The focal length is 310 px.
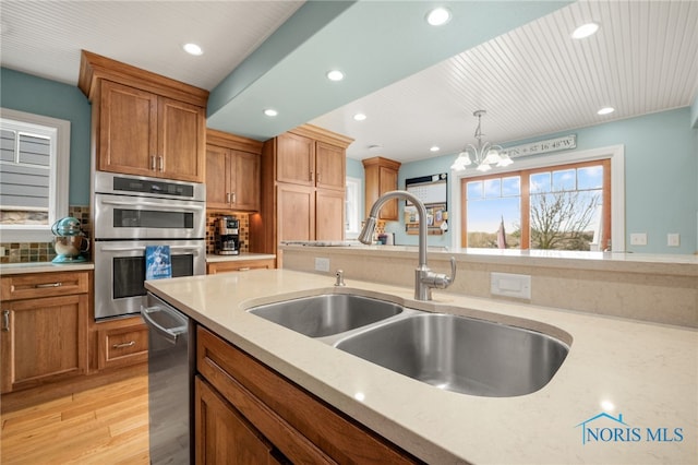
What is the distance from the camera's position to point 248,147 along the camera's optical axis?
3504 millimetres

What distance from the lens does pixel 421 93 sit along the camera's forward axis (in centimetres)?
285

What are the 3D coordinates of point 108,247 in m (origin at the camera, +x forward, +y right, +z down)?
(2.32, -1.81, 0.11)

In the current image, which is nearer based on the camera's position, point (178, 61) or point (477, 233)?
point (178, 61)

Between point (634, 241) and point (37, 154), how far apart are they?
5.73 metres

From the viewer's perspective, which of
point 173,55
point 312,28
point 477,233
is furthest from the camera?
point 477,233

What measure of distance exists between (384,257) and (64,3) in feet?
7.57

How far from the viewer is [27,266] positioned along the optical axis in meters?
2.11

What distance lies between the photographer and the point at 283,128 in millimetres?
3193

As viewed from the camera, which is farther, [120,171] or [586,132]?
[586,132]

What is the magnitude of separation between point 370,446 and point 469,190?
188 inches

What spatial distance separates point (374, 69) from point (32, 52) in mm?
2445

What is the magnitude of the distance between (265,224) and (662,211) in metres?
4.16

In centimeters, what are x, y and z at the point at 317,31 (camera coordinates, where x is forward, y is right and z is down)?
(169, -17, -110)

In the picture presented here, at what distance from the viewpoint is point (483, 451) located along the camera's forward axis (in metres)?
0.33

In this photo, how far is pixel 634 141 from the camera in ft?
10.9

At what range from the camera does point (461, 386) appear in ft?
2.93

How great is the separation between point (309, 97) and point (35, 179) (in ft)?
7.68

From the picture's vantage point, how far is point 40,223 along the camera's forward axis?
2.54 m

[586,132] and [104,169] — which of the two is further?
[586,132]

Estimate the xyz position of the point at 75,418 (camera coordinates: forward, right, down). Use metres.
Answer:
(1.92, -1.70, 1.15)

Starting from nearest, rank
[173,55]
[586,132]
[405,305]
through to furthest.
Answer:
[405,305], [173,55], [586,132]

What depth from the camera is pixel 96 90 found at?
2.38m
